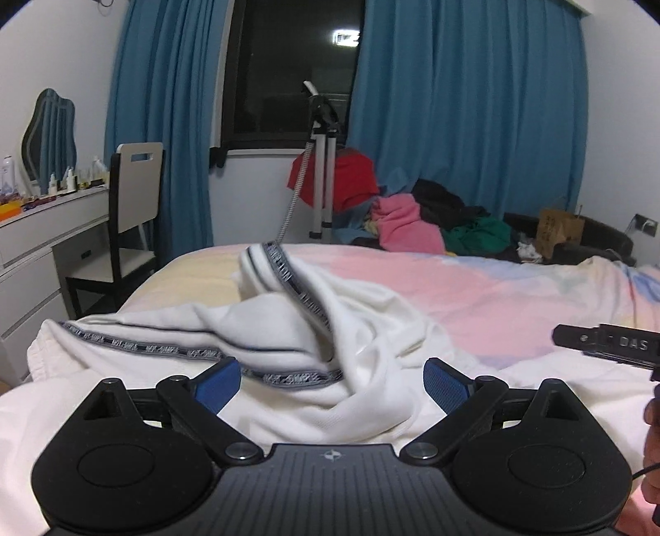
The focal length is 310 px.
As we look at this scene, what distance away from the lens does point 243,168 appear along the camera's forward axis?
1732mm

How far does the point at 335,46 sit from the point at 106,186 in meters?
1.54

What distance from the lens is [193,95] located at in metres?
1.41

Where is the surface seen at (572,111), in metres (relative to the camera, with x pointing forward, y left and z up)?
(1.407, -1.663, 1.229)

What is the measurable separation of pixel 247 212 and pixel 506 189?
5.418 feet

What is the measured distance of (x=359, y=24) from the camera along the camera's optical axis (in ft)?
4.65

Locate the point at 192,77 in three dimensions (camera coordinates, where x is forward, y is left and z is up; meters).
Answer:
(1.369, 0.848, 1.243)

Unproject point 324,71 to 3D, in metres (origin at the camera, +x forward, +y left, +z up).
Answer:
(1.573, 0.064, 1.331)

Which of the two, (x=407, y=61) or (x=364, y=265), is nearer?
(x=364, y=265)

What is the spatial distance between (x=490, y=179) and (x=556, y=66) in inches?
42.67

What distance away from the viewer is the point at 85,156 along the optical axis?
1.30 meters

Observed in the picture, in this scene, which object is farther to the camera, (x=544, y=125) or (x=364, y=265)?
(x=544, y=125)

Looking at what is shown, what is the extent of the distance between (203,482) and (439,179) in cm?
194.8

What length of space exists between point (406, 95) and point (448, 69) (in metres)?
0.35

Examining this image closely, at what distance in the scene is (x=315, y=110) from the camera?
1.06 m

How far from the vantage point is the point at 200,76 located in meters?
1.38

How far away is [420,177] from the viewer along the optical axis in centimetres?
172.9

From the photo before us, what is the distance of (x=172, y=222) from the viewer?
5.564ft

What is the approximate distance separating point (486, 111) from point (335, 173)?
1079mm

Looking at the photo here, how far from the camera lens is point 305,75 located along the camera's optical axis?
1.59 m

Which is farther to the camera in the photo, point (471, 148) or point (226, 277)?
point (471, 148)
